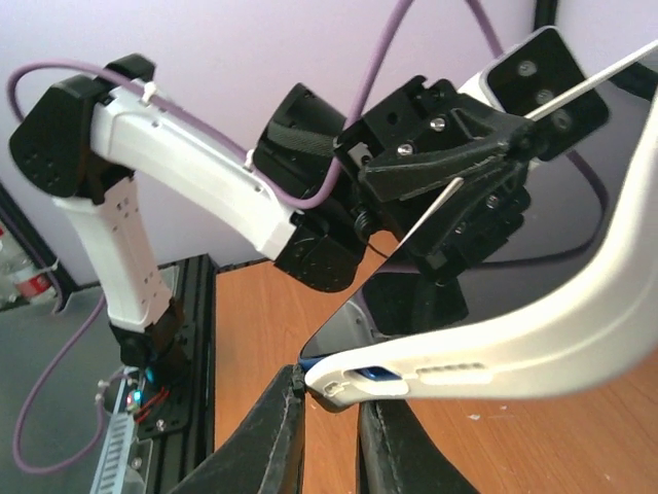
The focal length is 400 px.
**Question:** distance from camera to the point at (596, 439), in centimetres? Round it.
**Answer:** About 44 centimetres.

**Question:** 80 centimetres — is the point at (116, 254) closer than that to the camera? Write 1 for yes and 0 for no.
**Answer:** 1

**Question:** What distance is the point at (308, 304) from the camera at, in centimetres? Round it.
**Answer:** About 68 centimetres.

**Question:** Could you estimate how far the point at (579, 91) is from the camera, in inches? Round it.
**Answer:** About 8 inches.

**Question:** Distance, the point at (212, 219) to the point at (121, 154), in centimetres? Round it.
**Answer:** About 49 centimetres.

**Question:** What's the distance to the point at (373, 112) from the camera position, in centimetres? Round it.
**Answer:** About 21 centimetres.

